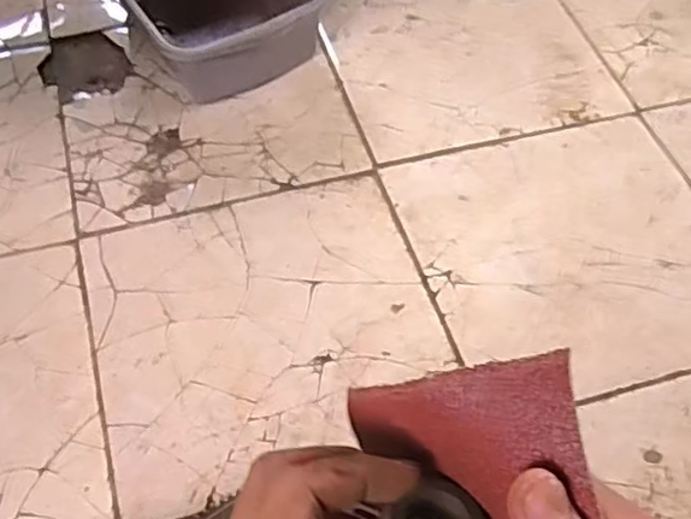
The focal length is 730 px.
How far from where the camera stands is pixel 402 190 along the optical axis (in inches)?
38.73

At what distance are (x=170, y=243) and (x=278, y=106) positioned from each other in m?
0.28

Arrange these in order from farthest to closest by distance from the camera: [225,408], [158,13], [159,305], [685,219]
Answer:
[158,13], [685,219], [159,305], [225,408]

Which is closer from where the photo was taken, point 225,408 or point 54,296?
point 225,408

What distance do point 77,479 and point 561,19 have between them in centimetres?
98.7

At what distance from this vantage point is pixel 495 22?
1.20 meters

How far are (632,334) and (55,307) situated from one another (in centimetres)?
69.8

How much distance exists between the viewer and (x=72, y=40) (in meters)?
1.16

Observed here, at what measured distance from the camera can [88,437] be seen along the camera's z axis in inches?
30.27

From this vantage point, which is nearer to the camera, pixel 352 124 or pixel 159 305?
pixel 159 305

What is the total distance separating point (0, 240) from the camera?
0.95 metres

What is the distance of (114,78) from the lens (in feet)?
3.69

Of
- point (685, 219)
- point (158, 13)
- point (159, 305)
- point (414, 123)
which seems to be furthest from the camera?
point (158, 13)

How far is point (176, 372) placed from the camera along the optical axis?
0.82m

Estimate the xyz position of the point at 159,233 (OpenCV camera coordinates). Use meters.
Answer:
(-0.241, -0.031, 0.947)

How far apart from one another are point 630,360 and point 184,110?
70.1 cm

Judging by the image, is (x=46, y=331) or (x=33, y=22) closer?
(x=46, y=331)

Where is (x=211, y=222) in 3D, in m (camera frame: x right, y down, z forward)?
(-0.176, -0.045, 0.957)

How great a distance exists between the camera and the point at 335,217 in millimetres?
961

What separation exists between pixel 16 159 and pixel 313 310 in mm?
482

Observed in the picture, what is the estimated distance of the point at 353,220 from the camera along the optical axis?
0.96 m

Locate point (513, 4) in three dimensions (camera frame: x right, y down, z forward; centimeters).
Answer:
(27.1, -40.6, 122.9)

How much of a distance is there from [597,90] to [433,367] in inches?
21.08
